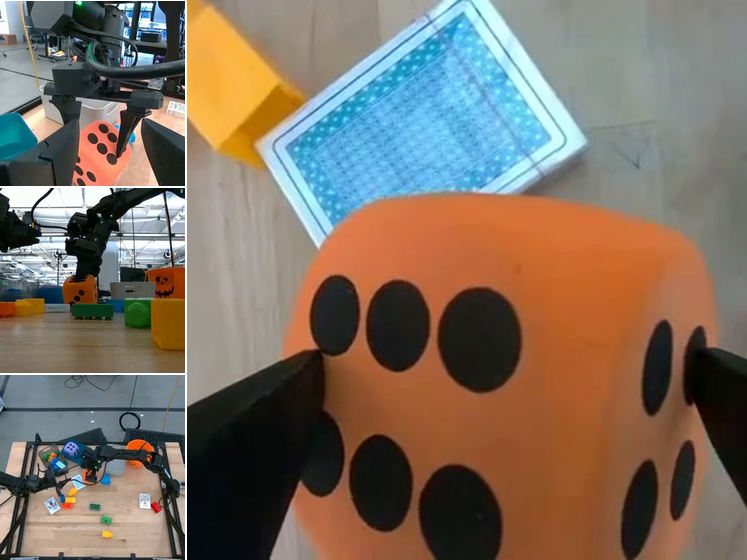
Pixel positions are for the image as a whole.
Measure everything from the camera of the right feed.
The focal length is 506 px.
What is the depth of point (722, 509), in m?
0.158
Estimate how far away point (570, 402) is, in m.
0.079
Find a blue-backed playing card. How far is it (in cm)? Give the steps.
Position in the image: (422, 123)
Edges: (303, 224), (533, 62)
Span in the image = √((533 − 303)² + (224 − 62)²) = 281 px
Real span ≈ 8.1 cm
Distance = focal length × real span ÷ span in the image = 506 × 8.1 ÷ 281 = 14.6 cm
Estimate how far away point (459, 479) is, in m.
0.087
